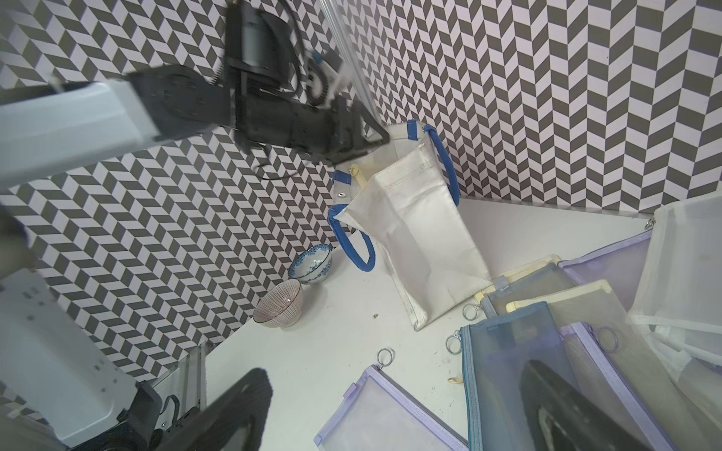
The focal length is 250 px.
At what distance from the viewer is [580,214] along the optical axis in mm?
454

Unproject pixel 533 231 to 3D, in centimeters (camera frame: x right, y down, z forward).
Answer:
(28.2, -0.8, 46.5)

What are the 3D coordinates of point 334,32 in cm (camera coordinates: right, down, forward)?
(-11.9, -49.4, 65.2)

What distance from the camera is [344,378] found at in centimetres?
39.2

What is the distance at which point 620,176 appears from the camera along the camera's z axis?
40.1cm

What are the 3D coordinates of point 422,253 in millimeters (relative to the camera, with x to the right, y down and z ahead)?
(63, 24, 374)

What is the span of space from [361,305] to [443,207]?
10.25 inches

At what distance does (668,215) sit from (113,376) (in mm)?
808

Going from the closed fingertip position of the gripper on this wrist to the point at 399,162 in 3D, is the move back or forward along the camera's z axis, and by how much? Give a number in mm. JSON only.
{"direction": "forward", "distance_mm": 223}

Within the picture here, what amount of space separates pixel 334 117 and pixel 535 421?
1.184 feet

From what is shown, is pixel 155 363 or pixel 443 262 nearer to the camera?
pixel 443 262

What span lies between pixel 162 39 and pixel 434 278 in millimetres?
656

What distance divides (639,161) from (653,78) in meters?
0.106

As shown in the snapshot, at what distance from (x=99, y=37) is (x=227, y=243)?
1.307ft

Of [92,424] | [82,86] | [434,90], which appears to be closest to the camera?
[82,86]

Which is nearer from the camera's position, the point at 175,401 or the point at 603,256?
the point at 603,256

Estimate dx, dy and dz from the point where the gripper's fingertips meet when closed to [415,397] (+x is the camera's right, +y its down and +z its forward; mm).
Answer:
(45, 146, 233)

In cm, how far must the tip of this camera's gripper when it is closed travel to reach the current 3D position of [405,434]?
26.9

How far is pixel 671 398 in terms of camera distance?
8.51 inches

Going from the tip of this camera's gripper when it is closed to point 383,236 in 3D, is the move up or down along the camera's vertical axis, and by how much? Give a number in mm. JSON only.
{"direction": "up", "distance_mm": 49}

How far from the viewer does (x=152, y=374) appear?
58.7 cm

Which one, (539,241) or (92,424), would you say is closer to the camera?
(92,424)

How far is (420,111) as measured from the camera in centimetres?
62.9

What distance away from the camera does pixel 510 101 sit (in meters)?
0.462

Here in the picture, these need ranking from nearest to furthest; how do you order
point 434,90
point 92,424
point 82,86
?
point 82,86, point 92,424, point 434,90

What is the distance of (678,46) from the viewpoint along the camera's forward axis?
0.293 m

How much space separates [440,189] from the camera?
33.2 centimetres
